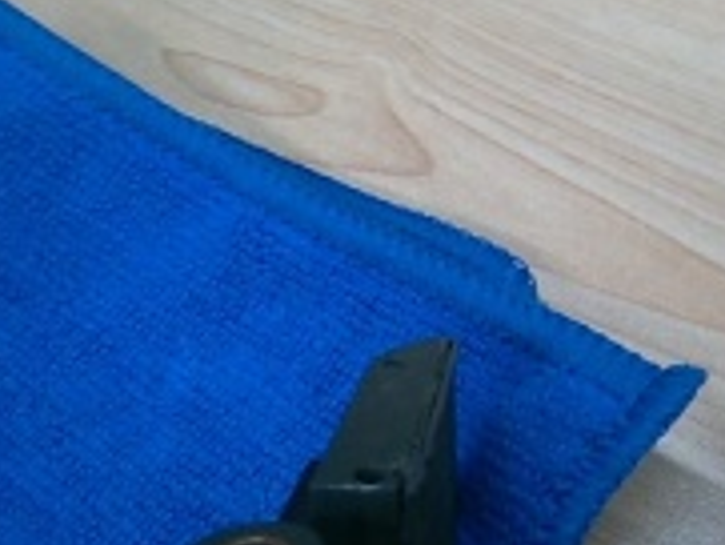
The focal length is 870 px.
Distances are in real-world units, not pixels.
distance from the spot at pixel <406, 358> to the spot at pixel <422, 442>?
=> 1.9 centimeters
What is the depth value of the spot at pixel <578, 306>?
=> 12.8 centimeters
Find out if the spot at pixel <542, 174> is farther than 30 centimeters from the camera
=> no
distance from camera to the spot at pixel <606, 378>?
=> 9.6 centimeters
Under 4.4 centimeters from the camera, the spot at pixel <406, 358>?
=> no
How far is the spot at pixel <694, 198> from me, looking through this camera?
=> 13.1 centimeters
Is the camera closer to the spot at pixel <150, 434> than to the spot at pixel <422, 442>?
=> no
